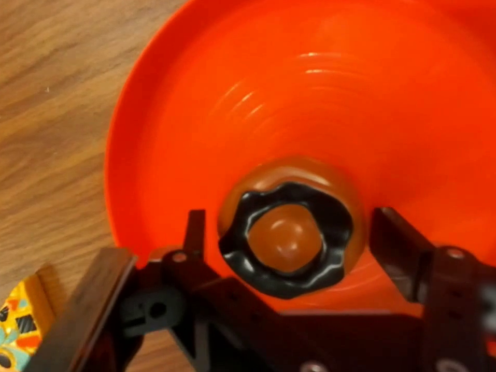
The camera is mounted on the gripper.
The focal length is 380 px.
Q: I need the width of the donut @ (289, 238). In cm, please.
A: About 6.0 cm, judging by the image.
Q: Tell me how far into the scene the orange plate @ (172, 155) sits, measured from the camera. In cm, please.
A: 18.6 cm, roughly.
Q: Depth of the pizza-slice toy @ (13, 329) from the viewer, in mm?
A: 210 mm or so.
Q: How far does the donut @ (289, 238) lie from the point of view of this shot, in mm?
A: The depth is 151 mm.
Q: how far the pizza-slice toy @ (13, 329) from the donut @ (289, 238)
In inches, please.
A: Roughly 6.5 in.
